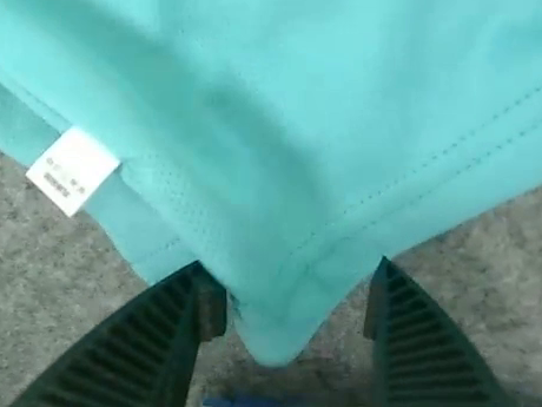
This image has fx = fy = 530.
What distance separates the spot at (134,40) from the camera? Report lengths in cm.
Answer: 12.9cm or so.
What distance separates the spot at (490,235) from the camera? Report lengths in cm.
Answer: 16.2cm or so.
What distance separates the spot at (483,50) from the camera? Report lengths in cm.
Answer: 12.8cm or so.
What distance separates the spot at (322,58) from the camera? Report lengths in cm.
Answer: 13.1cm or so.
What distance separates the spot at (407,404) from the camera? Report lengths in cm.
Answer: 8.6cm or so.
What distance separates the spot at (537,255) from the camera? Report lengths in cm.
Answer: 16.5cm or so.
